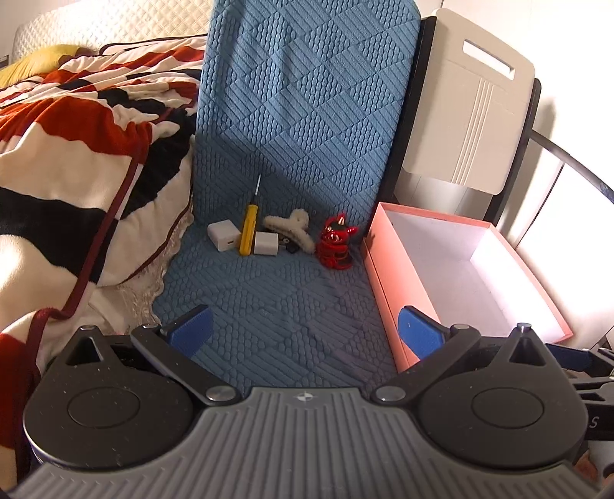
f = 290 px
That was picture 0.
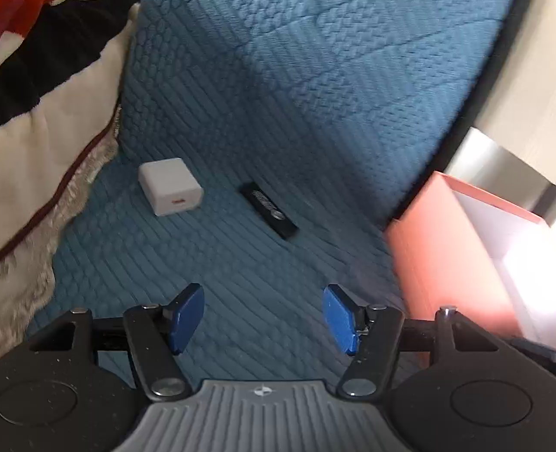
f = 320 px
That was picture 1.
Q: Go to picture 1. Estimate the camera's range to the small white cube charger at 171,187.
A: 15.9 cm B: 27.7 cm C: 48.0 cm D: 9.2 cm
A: B
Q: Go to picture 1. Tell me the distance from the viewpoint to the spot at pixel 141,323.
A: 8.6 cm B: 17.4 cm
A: A
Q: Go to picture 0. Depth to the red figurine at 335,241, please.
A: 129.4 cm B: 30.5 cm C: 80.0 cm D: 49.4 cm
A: D
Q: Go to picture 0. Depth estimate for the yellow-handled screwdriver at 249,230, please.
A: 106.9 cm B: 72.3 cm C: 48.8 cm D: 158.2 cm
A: C
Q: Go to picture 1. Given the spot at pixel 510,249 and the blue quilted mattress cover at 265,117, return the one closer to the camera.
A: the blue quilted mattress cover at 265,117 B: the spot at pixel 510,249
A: A
